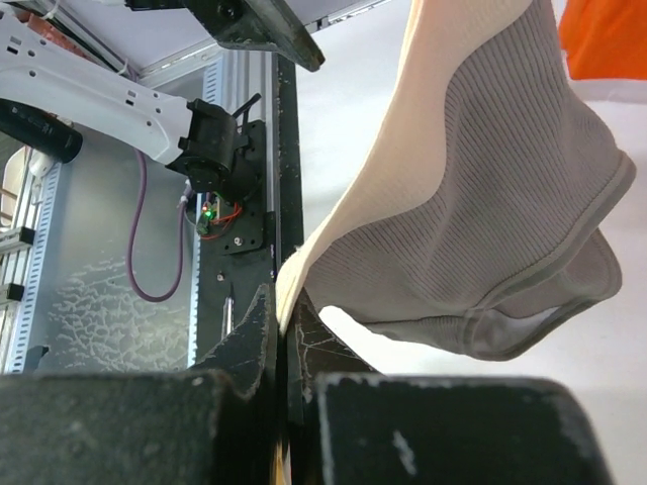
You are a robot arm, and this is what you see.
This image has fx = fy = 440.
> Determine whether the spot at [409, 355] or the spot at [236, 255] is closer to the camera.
the spot at [409, 355]
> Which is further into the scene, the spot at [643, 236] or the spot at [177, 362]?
the spot at [177, 362]
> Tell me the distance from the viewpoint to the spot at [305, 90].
0.627 m
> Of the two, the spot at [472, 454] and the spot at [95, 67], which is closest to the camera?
the spot at [472, 454]
